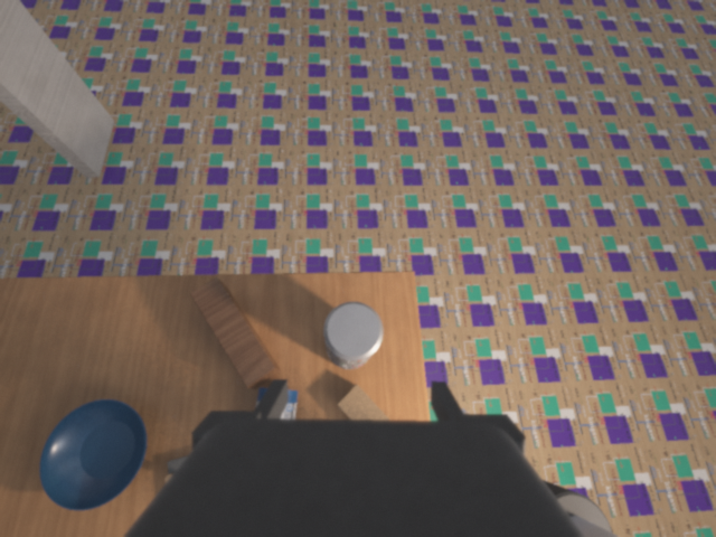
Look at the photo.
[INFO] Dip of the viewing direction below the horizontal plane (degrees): 69
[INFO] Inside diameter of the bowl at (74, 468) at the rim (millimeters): 111
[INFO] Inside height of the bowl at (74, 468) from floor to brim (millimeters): 26
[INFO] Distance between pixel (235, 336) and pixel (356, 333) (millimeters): 165
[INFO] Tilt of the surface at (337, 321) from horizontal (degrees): 1
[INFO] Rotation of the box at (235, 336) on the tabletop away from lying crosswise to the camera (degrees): 53
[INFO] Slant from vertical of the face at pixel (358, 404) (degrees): 90
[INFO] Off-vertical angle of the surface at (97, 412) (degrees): 47
